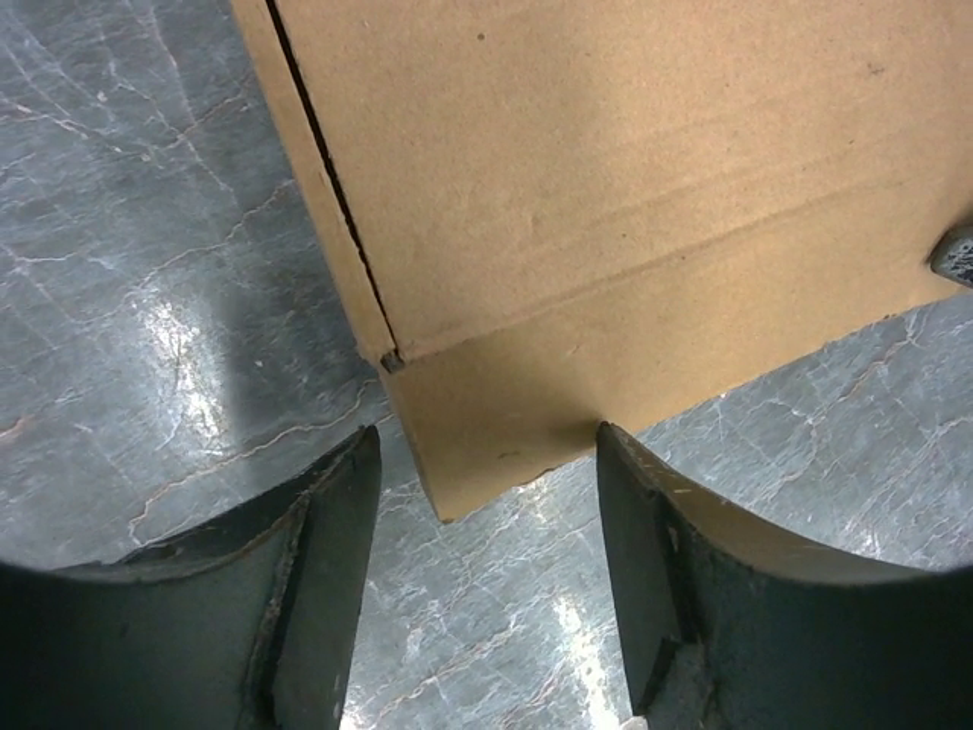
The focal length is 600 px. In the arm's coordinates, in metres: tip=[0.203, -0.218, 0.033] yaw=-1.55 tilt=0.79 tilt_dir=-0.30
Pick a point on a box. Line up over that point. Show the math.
Box: pixel (605, 209)
Going straight down, the gripper lands at: (486, 444)
Gap right in the picture ≈ 0.018 m
Gap up in the picture ≈ 0.054 m
Picture right, in the arm's axes = (cos(yaw), sin(yaw)) = (cos(-1.55), sin(-1.55)) = (0.021, -1.000)
Picture up, in the arm's axes = (-sin(yaw), cos(yaw)) = (1.000, 0.021)
Move = gap right * picture right + gap up * picture up = 0.018 * (0.021, -1.000) + 0.054 * (1.000, 0.021) = (0.054, -0.017) m
New position = tip + move = (0.203, -0.218) + (0.054, -0.017) = (0.257, -0.235) m
Length of the move = sqrt(0.054^2 + (-0.017)^2) = 0.057 m
Lined up before moving (within 0.02 m)? 0.057 >= 0.02, so no
